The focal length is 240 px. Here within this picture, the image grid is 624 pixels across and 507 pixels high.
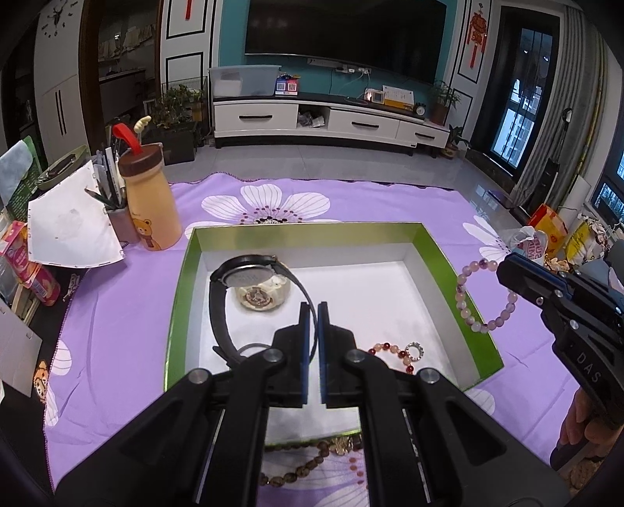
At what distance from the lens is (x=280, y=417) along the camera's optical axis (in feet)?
0.571

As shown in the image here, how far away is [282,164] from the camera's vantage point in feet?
4.912

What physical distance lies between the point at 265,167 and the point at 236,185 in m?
1.095

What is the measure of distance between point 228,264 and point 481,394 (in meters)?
0.305

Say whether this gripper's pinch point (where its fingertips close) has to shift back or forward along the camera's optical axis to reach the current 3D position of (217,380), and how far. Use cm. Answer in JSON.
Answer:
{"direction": "back", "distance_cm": 6.1}

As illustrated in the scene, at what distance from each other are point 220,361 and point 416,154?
236.2 centimetres

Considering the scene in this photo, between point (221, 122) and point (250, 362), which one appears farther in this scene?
point (221, 122)

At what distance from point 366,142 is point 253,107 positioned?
95.5 cm

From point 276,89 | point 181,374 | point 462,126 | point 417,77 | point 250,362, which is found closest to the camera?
point 250,362

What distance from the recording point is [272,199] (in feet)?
1.351

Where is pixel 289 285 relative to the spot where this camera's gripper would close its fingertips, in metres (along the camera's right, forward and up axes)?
(-0.025, 0.132, -0.007)

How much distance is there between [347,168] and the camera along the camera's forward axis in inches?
61.38

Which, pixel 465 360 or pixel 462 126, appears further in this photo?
pixel 462 126

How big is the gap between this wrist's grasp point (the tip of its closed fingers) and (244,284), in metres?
0.041

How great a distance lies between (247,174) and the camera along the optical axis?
4.495 ft

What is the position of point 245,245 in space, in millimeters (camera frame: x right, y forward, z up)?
(-74, 262, 3)

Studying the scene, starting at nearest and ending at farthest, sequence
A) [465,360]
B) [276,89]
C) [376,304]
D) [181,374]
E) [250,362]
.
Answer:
[250,362] → [181,374] → [465,360] → [376,304] → [276,89]

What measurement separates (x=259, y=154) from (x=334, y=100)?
70.1 centimetres

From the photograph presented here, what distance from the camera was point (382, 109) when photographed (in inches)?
64.15

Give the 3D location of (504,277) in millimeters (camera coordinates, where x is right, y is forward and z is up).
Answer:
(130, 122, -20)

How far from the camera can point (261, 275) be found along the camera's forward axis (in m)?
0.128

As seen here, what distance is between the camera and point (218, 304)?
0.128 metres

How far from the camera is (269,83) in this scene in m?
1.368

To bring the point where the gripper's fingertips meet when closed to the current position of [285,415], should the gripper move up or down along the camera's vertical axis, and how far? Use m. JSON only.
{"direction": "down", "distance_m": 0.117}

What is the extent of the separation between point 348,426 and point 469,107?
116.39 inches

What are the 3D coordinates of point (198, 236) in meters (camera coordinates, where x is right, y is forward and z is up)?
(-0.123, 0.241, 0.011)

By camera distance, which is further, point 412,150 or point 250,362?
point 412,150
